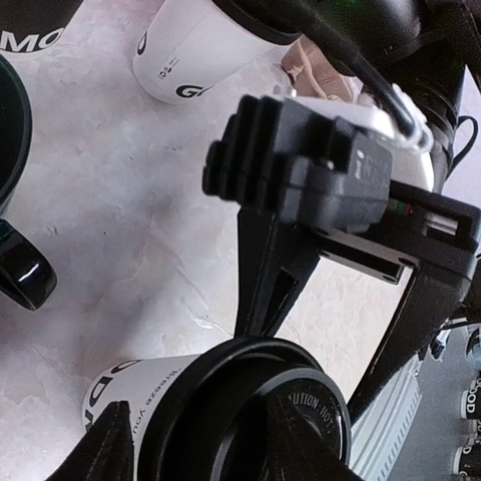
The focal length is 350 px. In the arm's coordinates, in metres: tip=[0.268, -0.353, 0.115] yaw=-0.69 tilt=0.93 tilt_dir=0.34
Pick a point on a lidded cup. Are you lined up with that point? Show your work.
Lidded cup: at (223, 421)
Going straight down, the gripper lands at: (198, 416)
Error right in the picture: about 0.001 m
Error up in the picture: about 0.000 m
Picture right, in the arm's axes = (cos(yaw), sin(yaw)) = (cos(-0.69), sin(-0.69)) = (0.771, -0.637)
Picture up, in the arm's axes = (-sin(yaw), cos(yaw)) = (0.637, 0.771)
Move = error right * picture right + error up * picture up = 0.001 * (0.771, -0.637) + 0.000 * (0.637, 0.771) = (0.001, -0.001) m
Goal = tip + move = (0.268, -0.353) + (0.001, -0.001) = (0.269, -0.354) m
Distance to move = sqrt(0.001^2 + (-0.001)^2) = 0.001 m
Lined up (within 0.02 m)? 0.001 < 0.02, so yes
